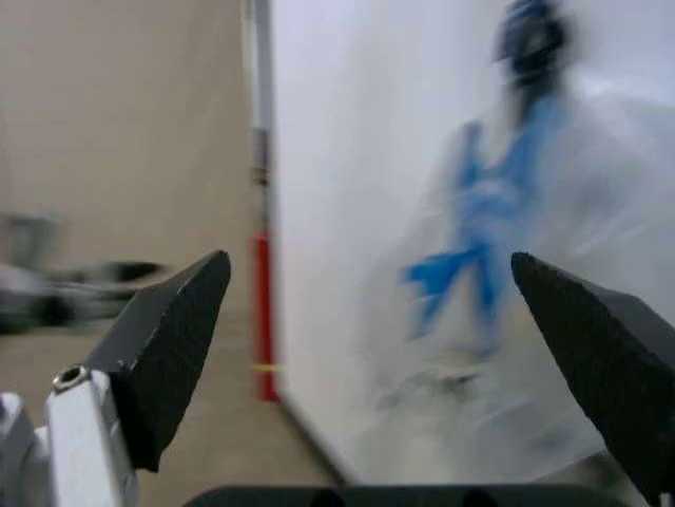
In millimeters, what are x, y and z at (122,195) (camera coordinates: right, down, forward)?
(-1150, -241, 1839)

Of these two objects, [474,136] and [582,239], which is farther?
[474,136]

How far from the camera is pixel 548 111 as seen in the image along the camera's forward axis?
327mm

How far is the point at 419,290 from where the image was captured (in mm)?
514

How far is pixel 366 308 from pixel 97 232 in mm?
1797

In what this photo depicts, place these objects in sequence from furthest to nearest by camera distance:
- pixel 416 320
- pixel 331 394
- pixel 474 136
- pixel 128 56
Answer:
pixel 128 56 → pixel 331 394 → pixel 416 320 → pixel 474 136

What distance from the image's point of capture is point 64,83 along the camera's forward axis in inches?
65.59

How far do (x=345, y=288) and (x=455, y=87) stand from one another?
0.370 metres

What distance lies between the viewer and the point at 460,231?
42.9 cm

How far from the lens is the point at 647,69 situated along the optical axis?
27.3cm

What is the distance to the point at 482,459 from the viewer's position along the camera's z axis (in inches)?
16.85

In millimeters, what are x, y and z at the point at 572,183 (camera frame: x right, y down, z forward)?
(222, -50, 316)

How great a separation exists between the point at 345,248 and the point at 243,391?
0.684 m

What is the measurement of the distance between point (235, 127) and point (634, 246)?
1.968 metres

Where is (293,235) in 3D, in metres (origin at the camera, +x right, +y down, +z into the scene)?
(-0.112, -0.042, 0.936)

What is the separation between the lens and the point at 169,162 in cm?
189.1

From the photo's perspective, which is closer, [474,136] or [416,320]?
[474,136]

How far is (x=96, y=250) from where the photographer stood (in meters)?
1.847

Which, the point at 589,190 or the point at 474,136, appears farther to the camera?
the point at 474,136

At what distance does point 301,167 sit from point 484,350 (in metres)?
0.590

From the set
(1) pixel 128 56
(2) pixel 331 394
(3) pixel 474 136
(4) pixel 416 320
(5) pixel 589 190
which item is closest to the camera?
(5) pixel 589 190

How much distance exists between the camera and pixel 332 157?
72.7 centimetres

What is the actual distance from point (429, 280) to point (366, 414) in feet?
0.943
